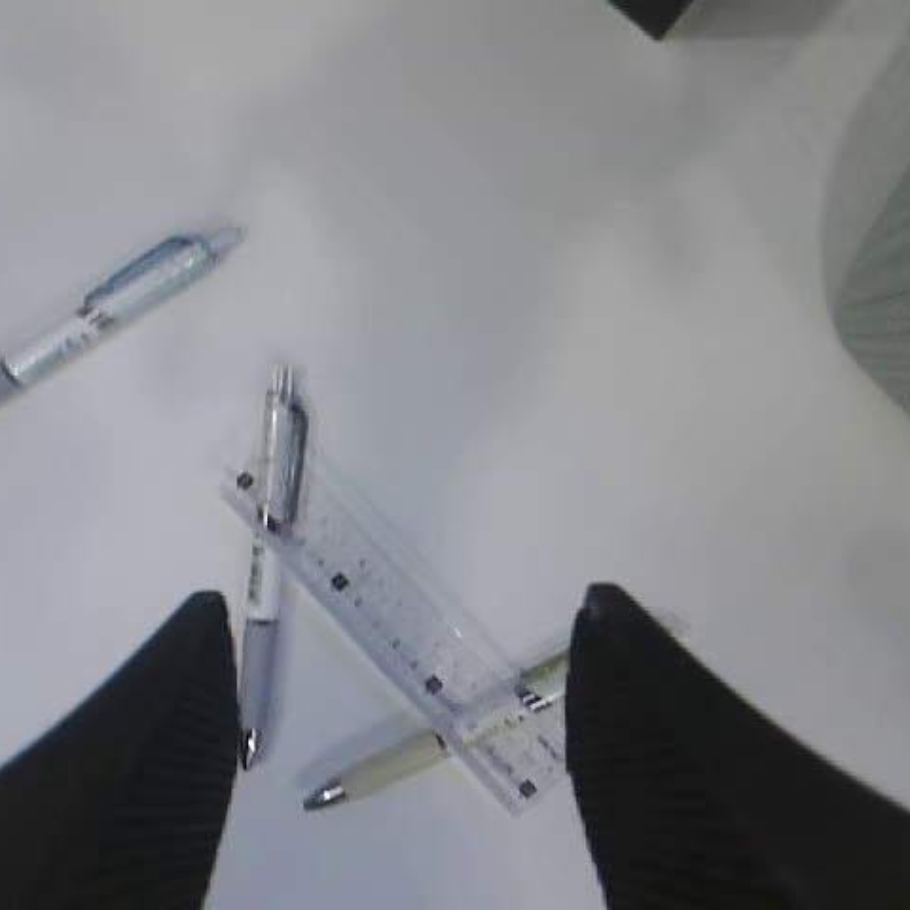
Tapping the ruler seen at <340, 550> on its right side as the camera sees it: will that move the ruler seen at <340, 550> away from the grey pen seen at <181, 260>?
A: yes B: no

B

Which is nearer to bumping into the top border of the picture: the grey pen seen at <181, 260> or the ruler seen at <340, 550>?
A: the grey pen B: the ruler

A

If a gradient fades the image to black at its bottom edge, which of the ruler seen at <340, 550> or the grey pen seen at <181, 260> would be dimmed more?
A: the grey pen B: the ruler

B

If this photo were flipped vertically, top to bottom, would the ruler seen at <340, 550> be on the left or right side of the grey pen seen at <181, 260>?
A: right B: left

A

